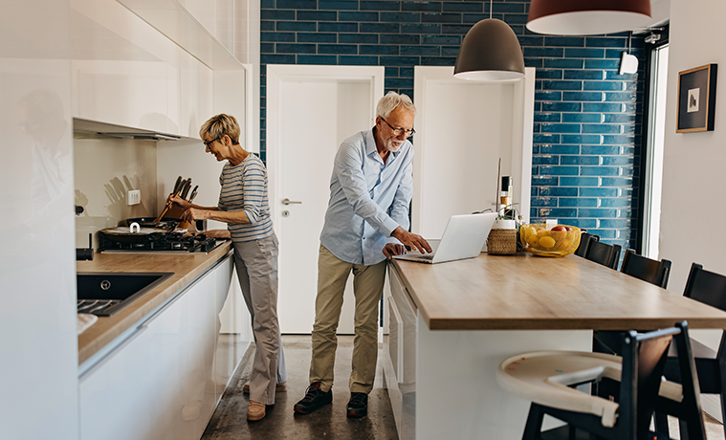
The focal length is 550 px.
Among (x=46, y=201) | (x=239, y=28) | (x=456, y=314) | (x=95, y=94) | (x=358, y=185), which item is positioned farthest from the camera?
(x=239, y=28)

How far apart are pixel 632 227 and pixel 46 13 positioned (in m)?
4.24

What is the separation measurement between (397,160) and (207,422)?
163 centimetres

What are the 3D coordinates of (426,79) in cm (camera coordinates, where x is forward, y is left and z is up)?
(419, -48, 107)

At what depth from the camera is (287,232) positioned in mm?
4422

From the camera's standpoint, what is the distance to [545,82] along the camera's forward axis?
418 centimetres

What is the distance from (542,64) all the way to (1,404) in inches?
158

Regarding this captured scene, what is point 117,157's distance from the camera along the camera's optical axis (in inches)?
117

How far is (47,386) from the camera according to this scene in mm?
1173

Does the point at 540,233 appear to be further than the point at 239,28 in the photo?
No

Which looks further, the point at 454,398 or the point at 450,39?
the point at 450,39

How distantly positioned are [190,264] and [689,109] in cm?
285

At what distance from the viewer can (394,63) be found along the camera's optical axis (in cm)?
415

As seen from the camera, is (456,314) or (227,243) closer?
(456,314)

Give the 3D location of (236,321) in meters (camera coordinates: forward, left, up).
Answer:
(3.30, 0.76, -0.61)

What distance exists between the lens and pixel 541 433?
1.53 metres

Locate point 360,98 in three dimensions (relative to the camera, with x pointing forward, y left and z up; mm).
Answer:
(4324, 23, 962)

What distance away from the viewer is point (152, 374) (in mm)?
1838

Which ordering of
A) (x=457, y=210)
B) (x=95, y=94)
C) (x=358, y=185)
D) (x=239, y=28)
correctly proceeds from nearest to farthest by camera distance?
1. (x=95, y=94)
2. (x=358, y=185)
3. (x=239, y=28)
4. (x=457, y=210)

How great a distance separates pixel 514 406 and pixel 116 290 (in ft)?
4.99

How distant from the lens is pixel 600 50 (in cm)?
416

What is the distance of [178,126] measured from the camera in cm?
296

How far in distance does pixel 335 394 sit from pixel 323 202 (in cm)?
167
